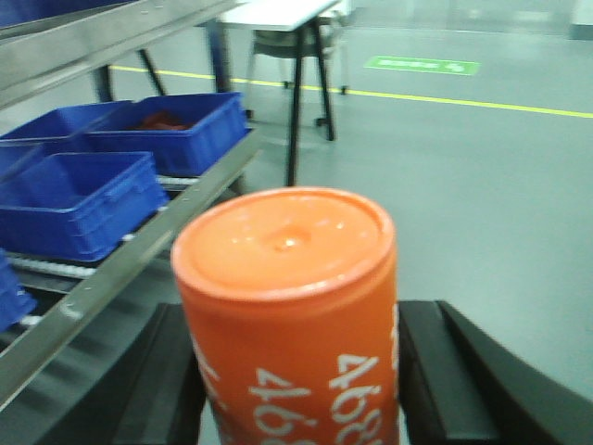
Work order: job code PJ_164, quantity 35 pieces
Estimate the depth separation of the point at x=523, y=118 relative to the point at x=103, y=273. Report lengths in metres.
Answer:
1.42 m.
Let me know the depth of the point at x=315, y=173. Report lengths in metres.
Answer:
2.29 m.
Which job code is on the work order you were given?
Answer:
PJ_164
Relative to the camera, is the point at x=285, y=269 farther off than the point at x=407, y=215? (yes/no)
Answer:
No.
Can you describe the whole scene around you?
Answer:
An orange cylinder with white numbers is in the foreground between dark gripper fingers. On the left, blue bins sit on a metal-framed conveyor or rack, and a light-topped table with dark legs stands further back. The floor is grey with a yellow line and a green marking in the distance.
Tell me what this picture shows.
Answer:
An orange cylindrical object with white printed numbers is held up close between dark gripper fingers, with blue bins and a grey floor behind it.
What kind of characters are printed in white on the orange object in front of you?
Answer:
Digits
